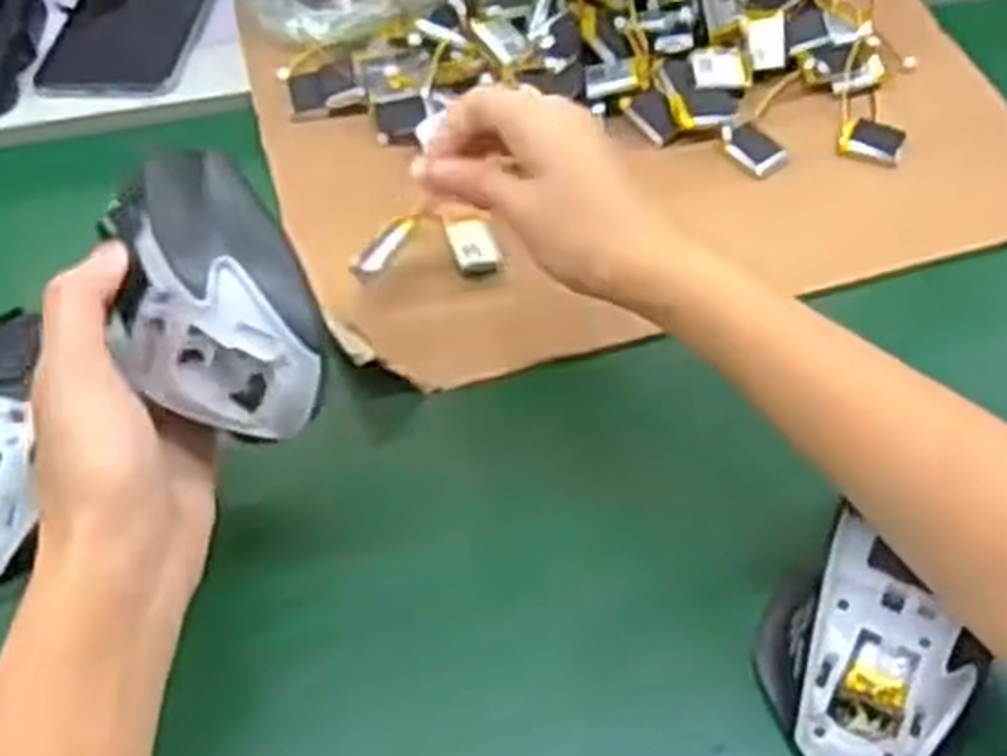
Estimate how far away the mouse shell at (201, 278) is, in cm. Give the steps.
Opposite edges: (213, 150), (213, 433)
Physical size ≈ 9.4 cm
Apparent size = 433 − 150 = 283 px
Focal length ≈ 1230 px
Depth = focal length × physical size / apparent size = 1230 × 9.4 / 283 = 40.9 cm
